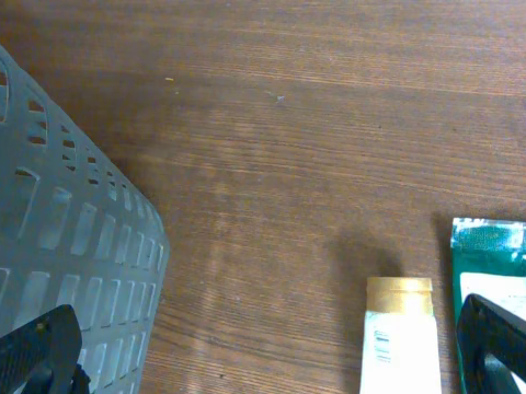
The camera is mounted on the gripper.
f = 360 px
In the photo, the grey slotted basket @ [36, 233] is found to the left of the gripper.
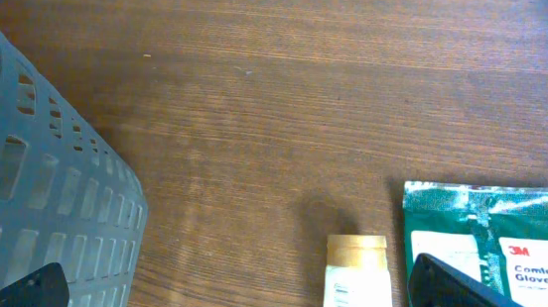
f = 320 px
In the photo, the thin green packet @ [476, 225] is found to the right of the gripper.
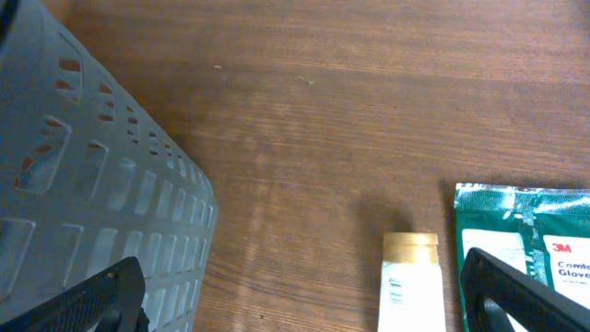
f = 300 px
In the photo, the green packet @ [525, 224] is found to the right of the gripper.
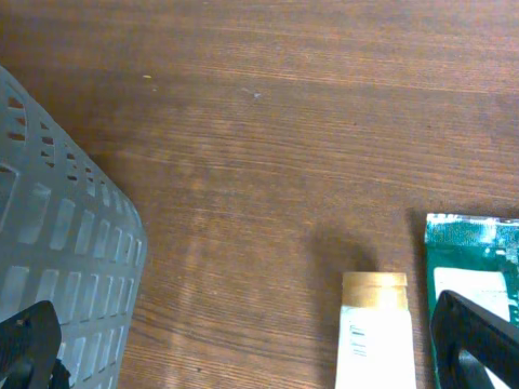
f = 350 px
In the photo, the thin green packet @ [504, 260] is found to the right of the gripper.
